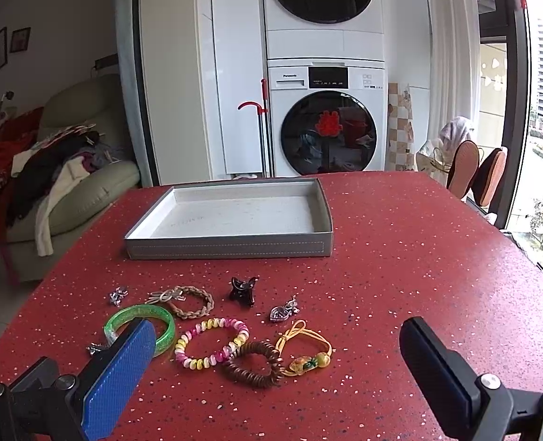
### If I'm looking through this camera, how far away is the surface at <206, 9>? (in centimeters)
107.7 centimeters

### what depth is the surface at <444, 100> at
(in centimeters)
111.9 centimeters

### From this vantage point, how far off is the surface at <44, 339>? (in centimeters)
24.8 centimeters

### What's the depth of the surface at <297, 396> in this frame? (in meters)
0.198 meters

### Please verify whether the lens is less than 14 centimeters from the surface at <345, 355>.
nope

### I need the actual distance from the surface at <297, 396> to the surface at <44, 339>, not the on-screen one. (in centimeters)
30.0 centimeters

